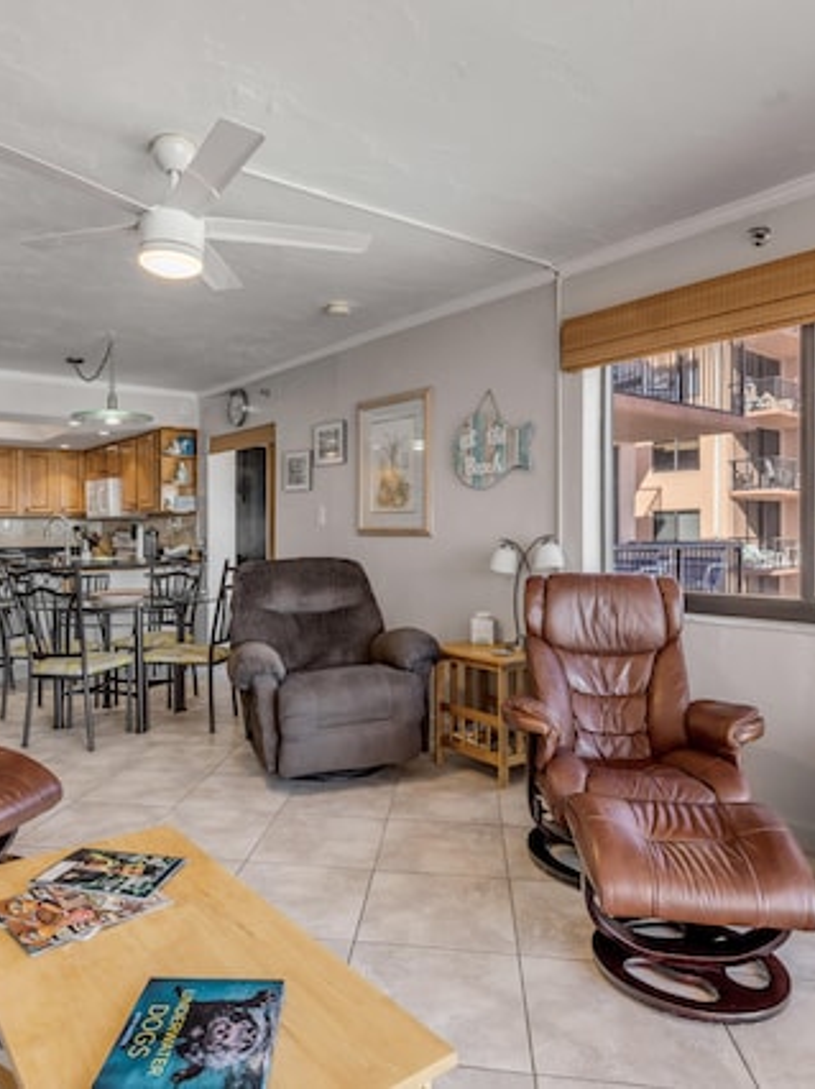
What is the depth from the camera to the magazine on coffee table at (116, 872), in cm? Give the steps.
Opposite edges: (30, 886), (183, 860)
Physical size parallel to the image plane ≈ 35.3 cm
Apparent size = sqrt((183 - 30)^2 + (886 - 860)^2) = 155 px
Focal length ≈ 740 px
Distance = focal length * physical size / apparent size = 740 * 35.3 / 155 = 168.5 cm
